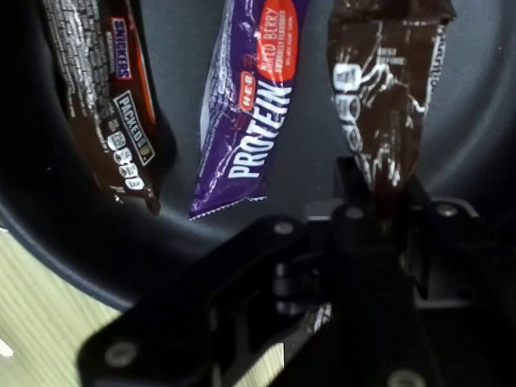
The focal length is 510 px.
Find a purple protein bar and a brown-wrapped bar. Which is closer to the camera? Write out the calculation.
Purple protein bar: pixel (259, 79), depth ≈ 21.6 cm
Brown-wrapped bar: pixel (387, 66), depth ≈ 13.1 cm
Depths: 13.1 < 21.6
Closer to the camera: brown-wrapped bar
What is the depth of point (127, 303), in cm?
25.0
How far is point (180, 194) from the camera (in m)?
0.284
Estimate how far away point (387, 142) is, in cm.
13.6
